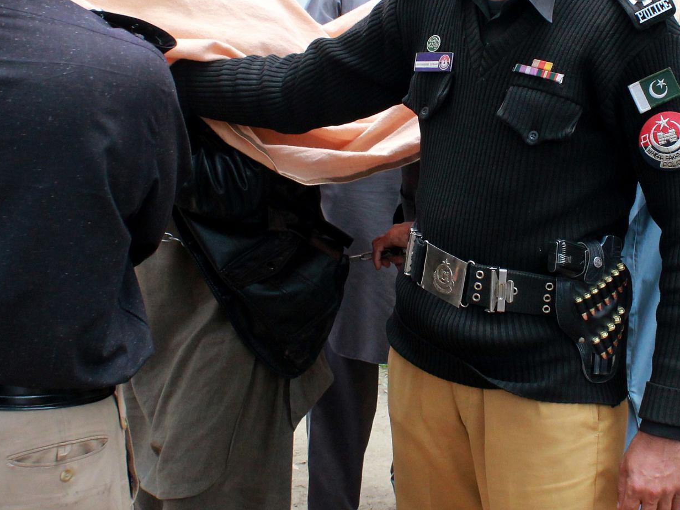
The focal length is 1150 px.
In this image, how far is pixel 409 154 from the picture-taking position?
2.43m

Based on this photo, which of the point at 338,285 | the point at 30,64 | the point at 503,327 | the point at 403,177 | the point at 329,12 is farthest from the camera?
the point at 329,12

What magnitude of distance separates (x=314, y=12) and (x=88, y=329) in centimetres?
223

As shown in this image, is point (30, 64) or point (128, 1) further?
point (128, 1)

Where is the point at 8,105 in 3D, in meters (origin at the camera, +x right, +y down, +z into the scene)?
(-0.44, -0.20, 1.54)

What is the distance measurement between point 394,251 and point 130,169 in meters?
1.09

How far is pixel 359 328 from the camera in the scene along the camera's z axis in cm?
330

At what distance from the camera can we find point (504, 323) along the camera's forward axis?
202 cm

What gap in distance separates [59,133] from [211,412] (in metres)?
1.05

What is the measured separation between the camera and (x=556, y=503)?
2038 millimetres

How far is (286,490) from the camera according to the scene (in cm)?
266

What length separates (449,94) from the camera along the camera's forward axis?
2.08 metres

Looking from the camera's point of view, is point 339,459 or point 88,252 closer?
point 88,252

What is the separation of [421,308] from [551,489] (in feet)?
1.30

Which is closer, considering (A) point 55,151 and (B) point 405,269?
(A) point 55,151

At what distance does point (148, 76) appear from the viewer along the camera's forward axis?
1.67m

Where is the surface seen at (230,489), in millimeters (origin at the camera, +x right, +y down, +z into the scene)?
(-234, 503, 2570)

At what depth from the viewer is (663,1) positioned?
1.92 m

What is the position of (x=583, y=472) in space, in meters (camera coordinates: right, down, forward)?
(0.43, 0.38, 2.05)

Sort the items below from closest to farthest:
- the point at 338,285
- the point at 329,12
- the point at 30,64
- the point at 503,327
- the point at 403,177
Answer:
the point at 30,64
the point at 503,327
the point at 338,285
the point at 403,177
the point at 329,12

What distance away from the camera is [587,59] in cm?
193

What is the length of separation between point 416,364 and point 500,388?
220 mm

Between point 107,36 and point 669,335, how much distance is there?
3.45 ft
